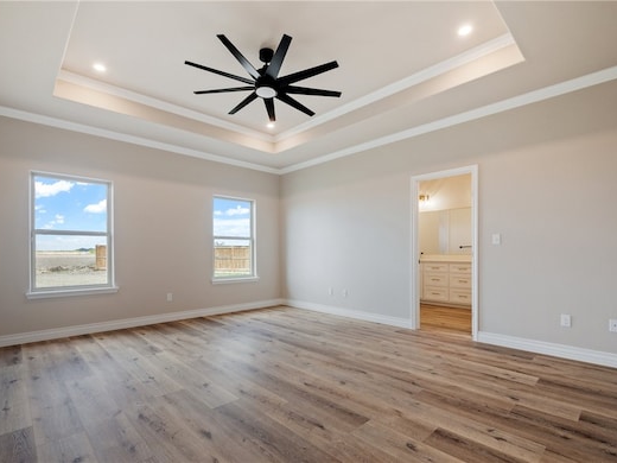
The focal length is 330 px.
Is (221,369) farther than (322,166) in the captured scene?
No

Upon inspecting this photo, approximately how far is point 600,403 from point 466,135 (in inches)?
117

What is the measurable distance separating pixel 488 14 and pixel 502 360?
3.14 metres

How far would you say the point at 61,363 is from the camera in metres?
3.18

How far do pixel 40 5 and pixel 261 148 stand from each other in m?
3.48

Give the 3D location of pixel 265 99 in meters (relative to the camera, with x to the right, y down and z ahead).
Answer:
(-0.46, -1.39, 3.48)

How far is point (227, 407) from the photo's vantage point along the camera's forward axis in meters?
2.35

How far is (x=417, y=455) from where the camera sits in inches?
71.8

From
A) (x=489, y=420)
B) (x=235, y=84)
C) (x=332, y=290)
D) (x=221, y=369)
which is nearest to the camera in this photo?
(x=489, y=420)

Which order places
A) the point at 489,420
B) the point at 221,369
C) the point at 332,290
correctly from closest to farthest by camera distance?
the point at 489,420 → the point at 221,369 → the point at 332,290

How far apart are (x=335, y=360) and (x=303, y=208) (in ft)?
11.3

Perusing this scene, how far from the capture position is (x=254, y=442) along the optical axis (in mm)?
1933

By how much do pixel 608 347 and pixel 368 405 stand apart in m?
2.51

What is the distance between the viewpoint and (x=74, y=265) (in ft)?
14.2

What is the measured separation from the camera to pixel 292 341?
159 inches

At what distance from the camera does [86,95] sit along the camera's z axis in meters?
3.72

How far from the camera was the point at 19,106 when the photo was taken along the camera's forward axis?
3718 mm

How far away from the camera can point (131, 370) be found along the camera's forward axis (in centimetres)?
303

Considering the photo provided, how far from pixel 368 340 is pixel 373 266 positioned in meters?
1.34

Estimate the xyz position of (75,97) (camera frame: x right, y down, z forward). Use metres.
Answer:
(-2.62, -1.50, 3.63)

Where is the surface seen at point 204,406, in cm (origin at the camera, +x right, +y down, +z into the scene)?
(-75, 126, 236)

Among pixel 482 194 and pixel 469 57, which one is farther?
pixel 482 194

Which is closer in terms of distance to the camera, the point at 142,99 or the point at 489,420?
the point at 489,420
